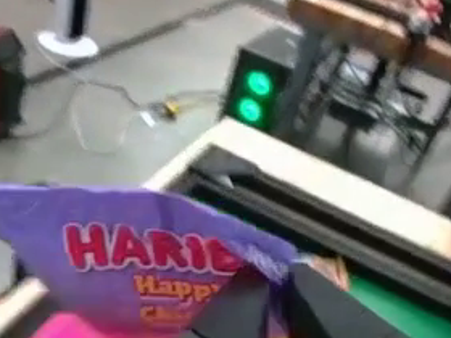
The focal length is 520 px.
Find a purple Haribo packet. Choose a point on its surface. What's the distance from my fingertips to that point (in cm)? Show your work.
Where the fingertips would meet: at (282, 290), depth ~ 11.0 cm
Purple Haribo packet: at (131, 251), depth ~ 10.7 cm
Forward = object depth - fingertip depth = 10.7 - 11.0 = -0.3 cm
Right of the fingertips ~ -3.1 cm
Down from the fingertips ~ -0.8 cm
Straight-line distance = sqrt(forward**2 + right**2 + down**2) = sqrt((-0.3)**2 + (-3.1)**2 + (-0.8)**2) = 3.2 cm
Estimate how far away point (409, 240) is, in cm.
53.3
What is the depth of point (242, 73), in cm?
208.9
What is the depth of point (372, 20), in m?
1.407
